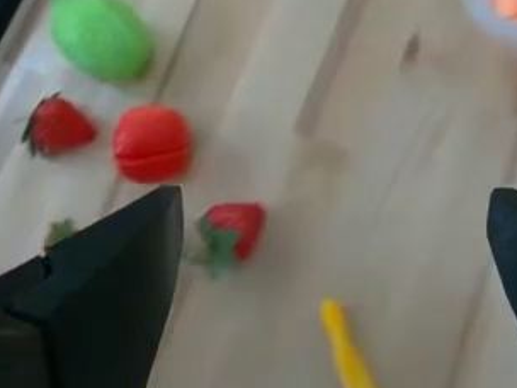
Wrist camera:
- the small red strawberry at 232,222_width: 0.030 m
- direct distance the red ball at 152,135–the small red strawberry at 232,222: 0.064 m
